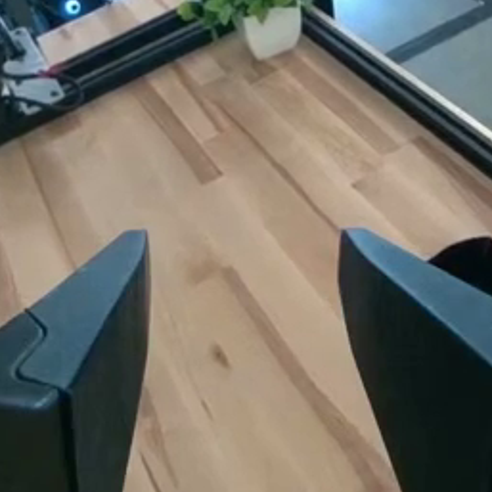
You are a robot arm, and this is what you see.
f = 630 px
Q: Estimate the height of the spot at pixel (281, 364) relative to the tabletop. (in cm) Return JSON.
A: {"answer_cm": 0.0}
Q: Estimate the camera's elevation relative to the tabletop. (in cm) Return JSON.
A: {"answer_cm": 44.3}
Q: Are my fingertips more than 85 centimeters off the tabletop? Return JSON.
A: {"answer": false}
